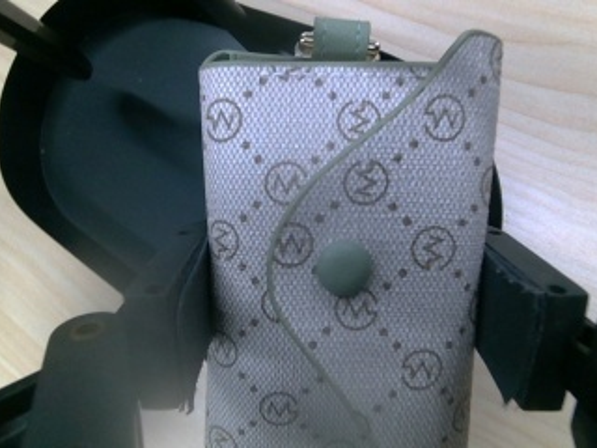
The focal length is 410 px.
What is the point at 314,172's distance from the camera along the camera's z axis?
0.074 meters

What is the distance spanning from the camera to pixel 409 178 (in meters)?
0.073

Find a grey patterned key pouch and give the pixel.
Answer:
(349, 252)

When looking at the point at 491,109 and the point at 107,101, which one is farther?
the point at 107,101

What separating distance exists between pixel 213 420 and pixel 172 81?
20.6cm

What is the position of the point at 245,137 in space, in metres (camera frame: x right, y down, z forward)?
(-0.010, -0.016, 0.074)

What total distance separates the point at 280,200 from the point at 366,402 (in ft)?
0.142

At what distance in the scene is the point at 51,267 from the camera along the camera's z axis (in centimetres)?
25.5

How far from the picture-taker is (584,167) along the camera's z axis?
6.43 inches

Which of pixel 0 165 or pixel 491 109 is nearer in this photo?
pixel 491 109

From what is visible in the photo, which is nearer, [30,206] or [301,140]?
[301,140]

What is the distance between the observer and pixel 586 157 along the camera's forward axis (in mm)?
163

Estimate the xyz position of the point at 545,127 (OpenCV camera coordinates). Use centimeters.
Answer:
(10.4, -4.1, 17.0)

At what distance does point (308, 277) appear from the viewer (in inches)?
3.04

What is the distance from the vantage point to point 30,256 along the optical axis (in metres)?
0.263

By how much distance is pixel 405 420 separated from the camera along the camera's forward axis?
0.080 meters

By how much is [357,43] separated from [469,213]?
0.039 meters
